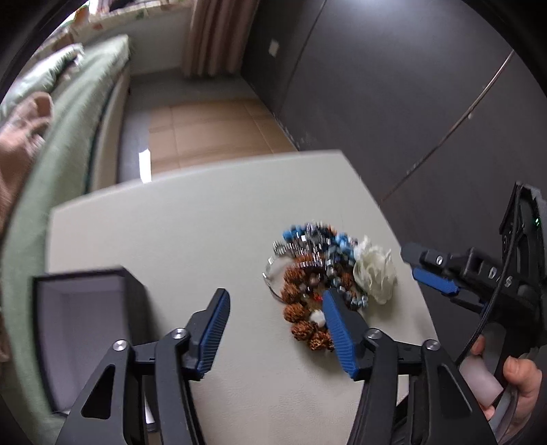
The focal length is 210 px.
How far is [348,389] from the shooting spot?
167mm

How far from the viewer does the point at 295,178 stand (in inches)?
10.45

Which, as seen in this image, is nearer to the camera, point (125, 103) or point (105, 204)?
point (105, 204)

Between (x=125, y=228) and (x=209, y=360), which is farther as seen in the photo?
(x=125, y=228)

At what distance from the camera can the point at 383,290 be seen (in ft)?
0.673

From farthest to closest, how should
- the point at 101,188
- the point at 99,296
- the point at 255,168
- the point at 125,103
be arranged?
1. the point at 125,103
2. the point at 101,188
3. the point at 255,168
4. the point at 99,296

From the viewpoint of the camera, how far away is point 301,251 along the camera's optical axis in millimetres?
214

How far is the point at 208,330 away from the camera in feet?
0.257

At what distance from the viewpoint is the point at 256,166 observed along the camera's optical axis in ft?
0.847

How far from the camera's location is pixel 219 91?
1.080 metres

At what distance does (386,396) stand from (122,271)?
153 millimetres

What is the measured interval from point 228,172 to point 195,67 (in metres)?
1.359

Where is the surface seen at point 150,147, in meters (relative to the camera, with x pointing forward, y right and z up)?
(0.763, -0.563, 0.409)

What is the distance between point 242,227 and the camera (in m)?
0.216

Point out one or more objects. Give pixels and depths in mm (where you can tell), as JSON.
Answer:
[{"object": "dark wall", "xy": [393, 86], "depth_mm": 436}, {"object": "open dark box", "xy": [80, 325]}, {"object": "white table", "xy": [191, 233], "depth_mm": 198}]

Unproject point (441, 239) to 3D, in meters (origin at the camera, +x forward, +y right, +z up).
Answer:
(0.466, 0.478, -0.004)

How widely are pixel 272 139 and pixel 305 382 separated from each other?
1.016 metres

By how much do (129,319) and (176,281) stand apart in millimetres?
74
